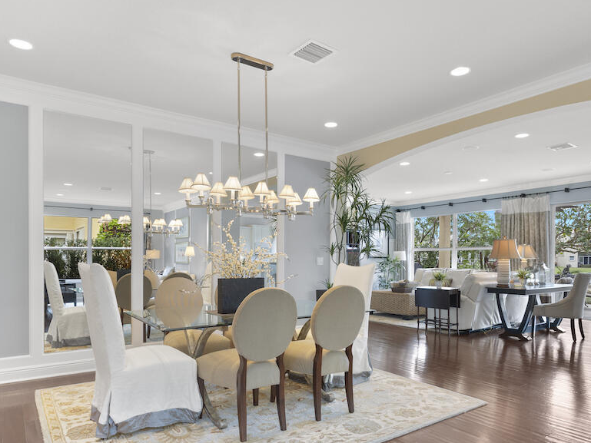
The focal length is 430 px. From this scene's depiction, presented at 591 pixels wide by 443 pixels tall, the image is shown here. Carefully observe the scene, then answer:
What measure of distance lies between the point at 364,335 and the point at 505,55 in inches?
103

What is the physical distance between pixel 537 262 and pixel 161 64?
813 cm

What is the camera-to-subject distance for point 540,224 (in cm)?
900

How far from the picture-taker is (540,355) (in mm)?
5074

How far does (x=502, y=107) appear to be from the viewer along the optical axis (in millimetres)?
4524

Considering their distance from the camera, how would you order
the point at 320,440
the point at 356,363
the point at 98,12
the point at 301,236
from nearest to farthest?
the point at 320,440 < the point at 98,12 < the point at 356,363 < the point at 301,236

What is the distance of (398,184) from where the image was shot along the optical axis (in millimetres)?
9326

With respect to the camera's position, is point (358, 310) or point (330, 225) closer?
point (358, 310)

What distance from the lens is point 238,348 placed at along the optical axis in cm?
257

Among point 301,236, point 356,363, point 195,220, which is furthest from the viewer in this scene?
point 301,236

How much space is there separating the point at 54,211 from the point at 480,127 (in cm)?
446

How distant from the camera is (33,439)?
2609mm

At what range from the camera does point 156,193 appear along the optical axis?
16.1ft

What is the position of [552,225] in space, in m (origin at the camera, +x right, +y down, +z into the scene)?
(5.25, 0.11, 8.93)

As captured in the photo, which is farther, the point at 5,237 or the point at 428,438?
the point at 5,237

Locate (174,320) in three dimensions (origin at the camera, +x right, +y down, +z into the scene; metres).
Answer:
(-0.96, 0.79, 3.36)

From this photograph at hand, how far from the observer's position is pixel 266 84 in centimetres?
428

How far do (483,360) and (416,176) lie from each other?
172 inches

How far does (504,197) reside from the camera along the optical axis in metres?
9.85

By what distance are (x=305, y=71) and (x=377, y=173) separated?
13.6 feet

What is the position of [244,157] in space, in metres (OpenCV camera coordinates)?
(-0.67, -0.82, 5.84)

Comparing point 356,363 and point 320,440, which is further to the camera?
point 356,363

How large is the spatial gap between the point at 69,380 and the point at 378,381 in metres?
2.91
